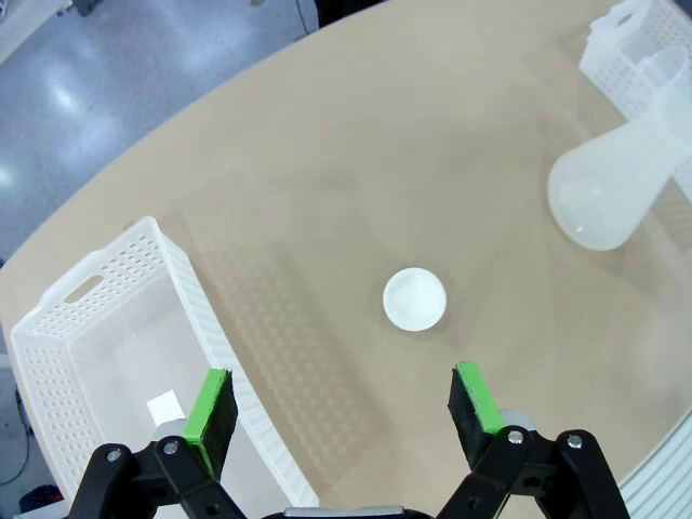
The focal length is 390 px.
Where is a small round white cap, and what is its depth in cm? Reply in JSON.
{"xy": [414, 297], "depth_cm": 32.4}
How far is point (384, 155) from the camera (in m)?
0.36
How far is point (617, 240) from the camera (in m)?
0.30
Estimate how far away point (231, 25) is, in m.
1.53
